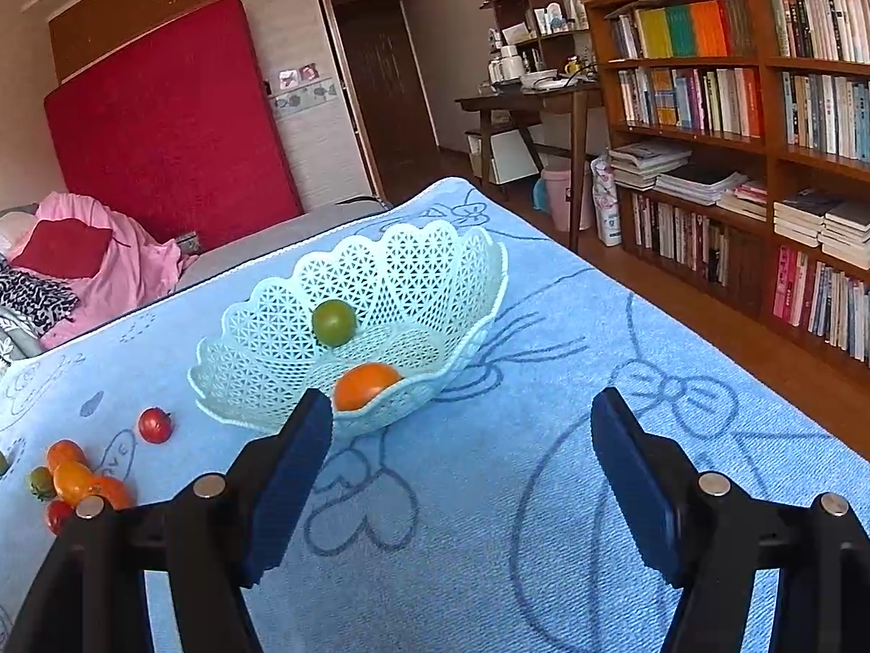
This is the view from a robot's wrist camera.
- Planning a pinch grasp on the green tomato located at (334, 322): how wide is it in cm?
- Best guess: 3.4 cm.
- What's the distance to the basket located at (390, 263) from the camera position in cm?
- Close to 35.9 cm.
